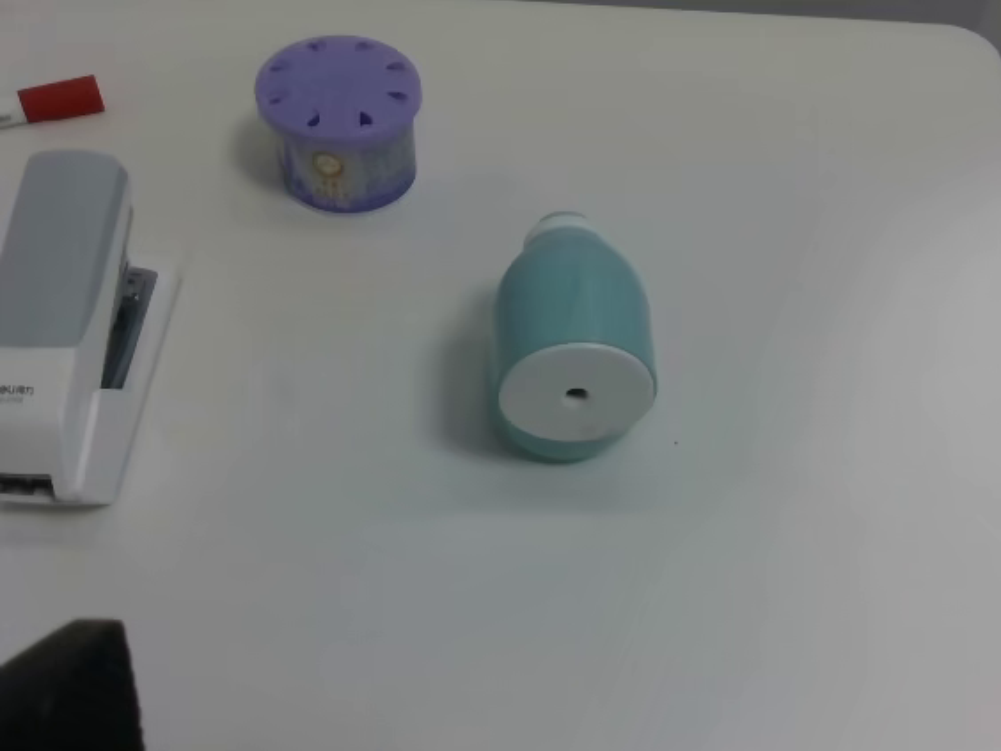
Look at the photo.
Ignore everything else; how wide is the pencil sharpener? roughly 2.3 inches
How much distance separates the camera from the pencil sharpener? Somewhere near 14.6 inches.
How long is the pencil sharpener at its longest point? It comes to about 4.0 inches.
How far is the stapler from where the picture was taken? Maybe 15.3 inches.
